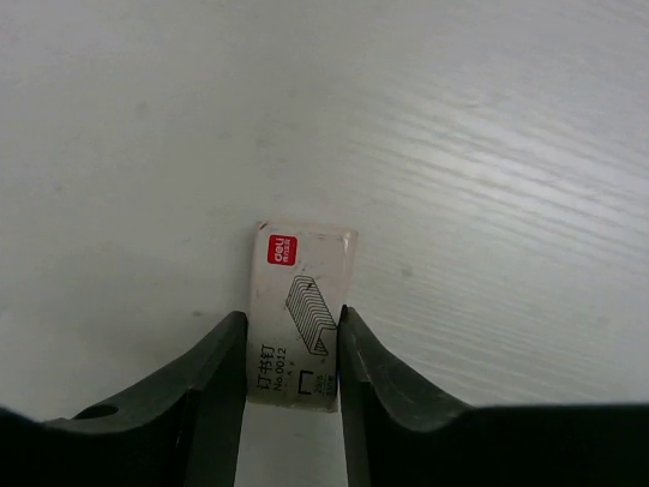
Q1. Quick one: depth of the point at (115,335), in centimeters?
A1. 16.2

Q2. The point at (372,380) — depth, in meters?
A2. 0.088

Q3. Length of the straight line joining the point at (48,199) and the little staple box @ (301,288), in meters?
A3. 0.098

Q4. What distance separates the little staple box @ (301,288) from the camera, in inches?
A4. 5.4

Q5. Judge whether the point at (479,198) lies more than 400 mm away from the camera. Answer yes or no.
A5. No

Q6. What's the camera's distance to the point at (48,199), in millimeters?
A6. 164

